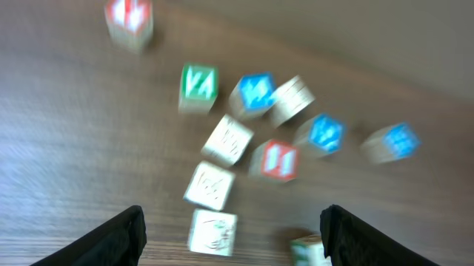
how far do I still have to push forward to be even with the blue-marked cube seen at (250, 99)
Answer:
14.2 centimeters
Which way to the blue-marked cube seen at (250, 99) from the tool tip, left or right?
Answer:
right
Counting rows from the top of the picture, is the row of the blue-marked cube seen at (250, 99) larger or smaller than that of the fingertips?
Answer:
smaller
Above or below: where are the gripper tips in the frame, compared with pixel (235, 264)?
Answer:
above
